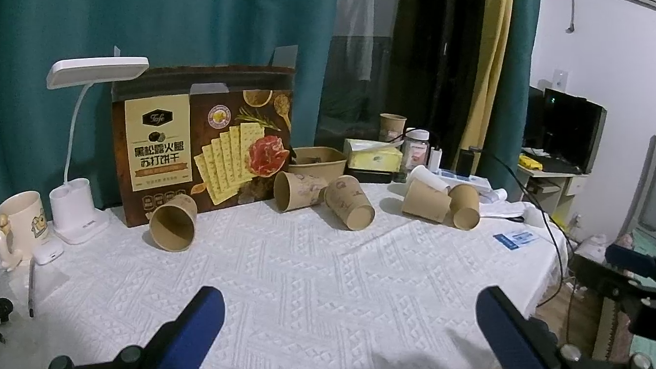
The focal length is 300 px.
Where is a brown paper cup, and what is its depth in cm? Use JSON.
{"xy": [345, 197], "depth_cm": 51.3}
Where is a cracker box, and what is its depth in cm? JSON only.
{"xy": [207, 133], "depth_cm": 45.6}
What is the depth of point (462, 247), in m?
0.502
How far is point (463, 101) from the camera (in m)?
1.154
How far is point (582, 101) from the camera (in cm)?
138.5
